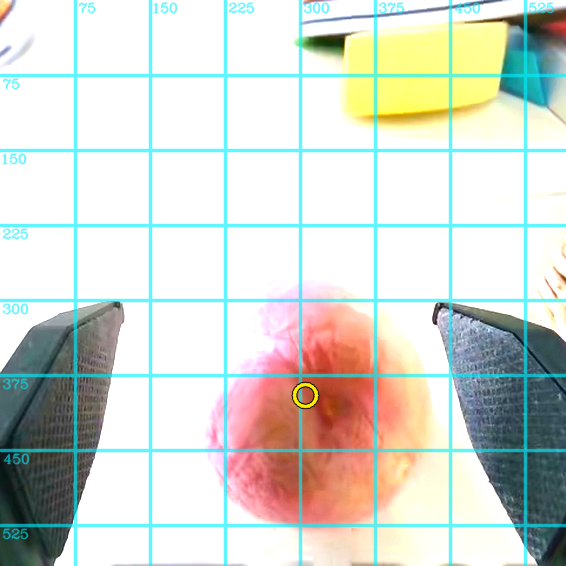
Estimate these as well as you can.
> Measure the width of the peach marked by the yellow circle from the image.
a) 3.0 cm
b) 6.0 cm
b
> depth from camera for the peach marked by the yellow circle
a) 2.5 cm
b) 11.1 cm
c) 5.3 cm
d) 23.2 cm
b
